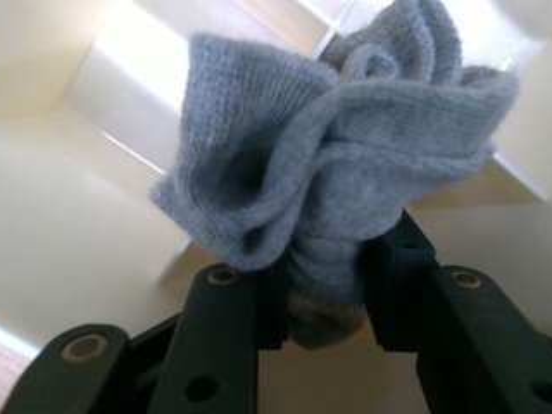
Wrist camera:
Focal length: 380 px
* **distance from camera to the point at (x=195, y=21):** 11.4 cm
* **distance from camera to the point at (x=214, y=352):** 5.3 cm
* **distance from camera to the point at (x=190, y=387):** 4.9 cm
* **distance from camera to the point at (x=509, y=156):** 9.9 cm
